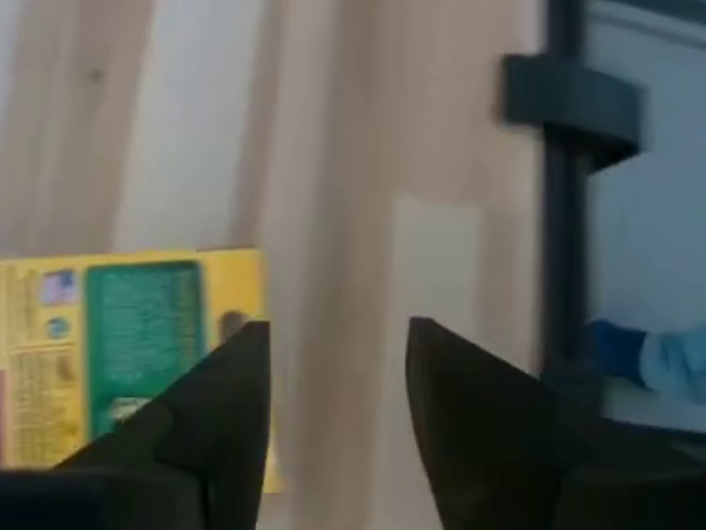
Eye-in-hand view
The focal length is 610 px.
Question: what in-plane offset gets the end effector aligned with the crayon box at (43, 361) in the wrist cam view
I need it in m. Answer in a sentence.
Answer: To aim the arm at the crayon box at (43, 361), jog it 0.078 metres to the left and 0.033 metres down.

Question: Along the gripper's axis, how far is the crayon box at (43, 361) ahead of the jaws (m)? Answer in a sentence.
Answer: The gripper's remaining advance to be level with the crayon box at (43, 361) is 0.048 metres.

